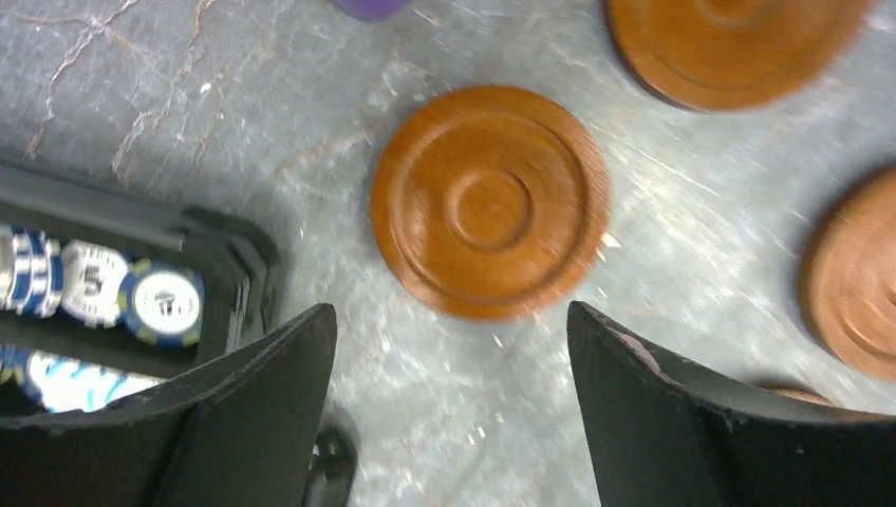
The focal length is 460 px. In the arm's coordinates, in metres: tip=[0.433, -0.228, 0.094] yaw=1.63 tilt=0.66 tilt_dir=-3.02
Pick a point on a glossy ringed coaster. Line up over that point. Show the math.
Glossy ringed coaster: at (489, 200)
Spot straight below the gripper: (459, 261)
Gap right in the image: about 0.015 m
Gap up in the image: about 0.029 m
Image right, in the arm's axes = (cos(yaw), sin(yaw)) = (cos(1.63), sin(1.63)) = (-0.059, 0.998)
Image up, in the arm's axes = (-sin(yaw), cos(yaw)) = (-0.998, -0.059)
Move = gap right * image right + gap up * image up = 0.015 * (-0.059, 0.998) + 0.029 * (-0.998, -0.059) = (-0.030, 0.013) m
Goal = tip + move = (0.433, -0.228) + (-0.030, 0.013) = (0.403, -0.215) m
Distance to move = sqrt((-0.030)^2 + 0.013^2) = 0.033 m
Already lined up (within 0.02 m)? 0.033 >= 0.02, so no
